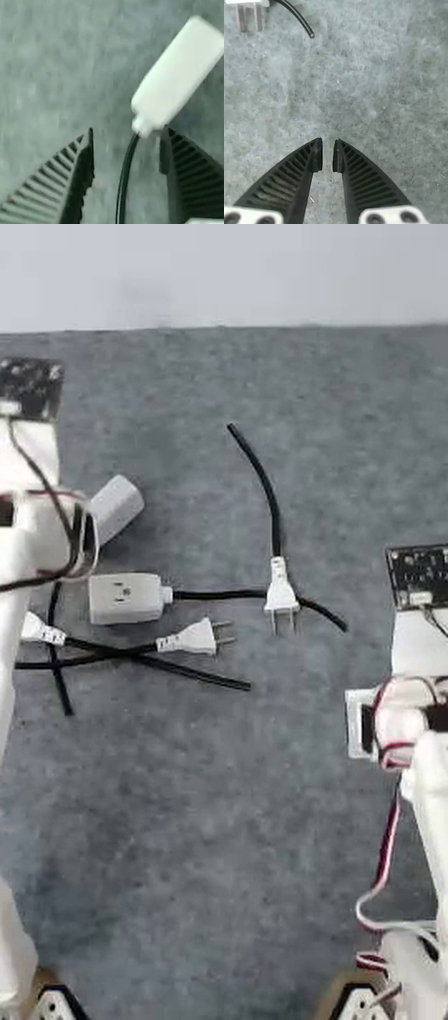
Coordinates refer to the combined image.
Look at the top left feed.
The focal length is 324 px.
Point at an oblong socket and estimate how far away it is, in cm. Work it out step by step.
Location: (181, 73)
Edges: (134, 129), (213, 27)
Apparent span = √((213 − 134)² + (129 − 27)²) = 129 px
Real span ≈ 5.9 cm
Depth = focal length × real span ÷ apparent span = 324 × 5.9 ÷ 129 = 14.8 cm
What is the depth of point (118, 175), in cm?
16.3
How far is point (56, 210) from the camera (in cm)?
8.4
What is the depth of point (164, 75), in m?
0.142
